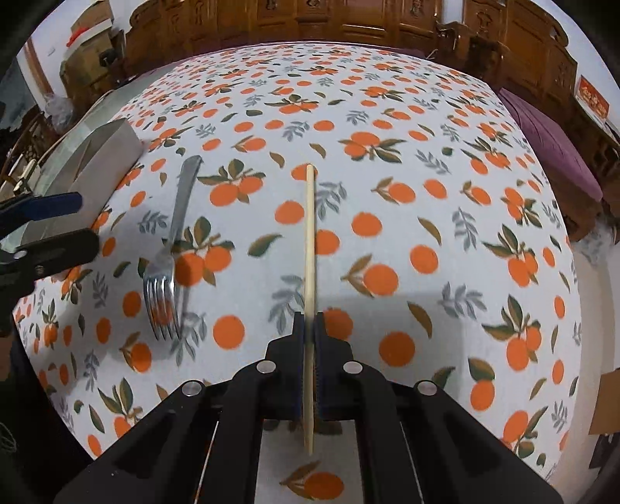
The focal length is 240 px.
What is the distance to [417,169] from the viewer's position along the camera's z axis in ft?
0.597

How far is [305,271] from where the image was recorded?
5.80 inches

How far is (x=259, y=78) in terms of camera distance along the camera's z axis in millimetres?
296

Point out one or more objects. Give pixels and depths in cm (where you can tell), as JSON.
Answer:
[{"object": "metal fork", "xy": [166, 251]}, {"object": "steel tray", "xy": [97, 163]}, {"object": "wooden chopstick", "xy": [309, 233], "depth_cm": 15.8}]

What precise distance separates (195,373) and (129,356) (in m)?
0.061

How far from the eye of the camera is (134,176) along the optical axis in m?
0.211

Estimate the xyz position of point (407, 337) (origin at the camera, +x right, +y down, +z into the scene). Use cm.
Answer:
(5.8, 4.4, 12.5)

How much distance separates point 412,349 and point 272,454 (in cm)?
10.1

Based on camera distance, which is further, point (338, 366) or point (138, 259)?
point (138, 259)

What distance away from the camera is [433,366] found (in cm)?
11.6

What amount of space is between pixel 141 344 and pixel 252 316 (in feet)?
0.289

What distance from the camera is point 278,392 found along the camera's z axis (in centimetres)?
7.1

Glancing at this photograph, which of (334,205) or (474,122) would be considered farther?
(474,122)

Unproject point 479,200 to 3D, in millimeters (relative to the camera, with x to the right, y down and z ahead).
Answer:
(151, -54, 166)

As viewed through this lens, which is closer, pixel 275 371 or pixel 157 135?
pixel 275 371

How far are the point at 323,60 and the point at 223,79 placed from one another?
7.40 inches

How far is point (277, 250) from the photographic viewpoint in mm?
155

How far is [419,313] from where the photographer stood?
5.16 inches
